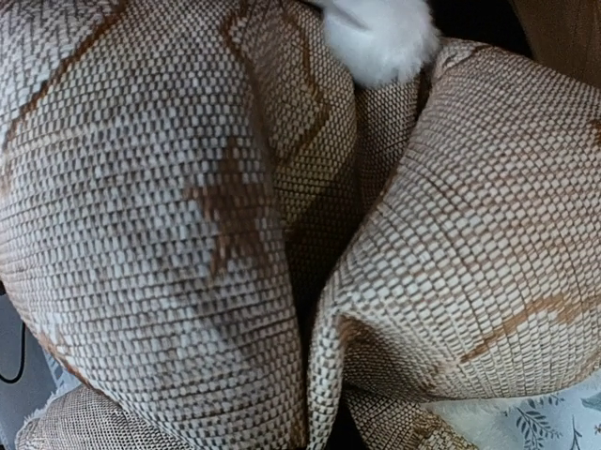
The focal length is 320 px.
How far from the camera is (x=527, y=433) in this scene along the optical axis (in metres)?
0.167
